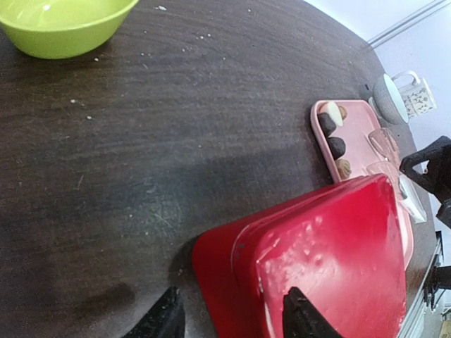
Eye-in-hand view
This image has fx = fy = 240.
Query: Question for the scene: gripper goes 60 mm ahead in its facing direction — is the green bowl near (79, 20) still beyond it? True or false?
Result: true
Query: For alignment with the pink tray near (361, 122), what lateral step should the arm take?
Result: right: 215 mm
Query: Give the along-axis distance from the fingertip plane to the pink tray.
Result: approx. 300 mm
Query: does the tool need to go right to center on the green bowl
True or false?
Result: false
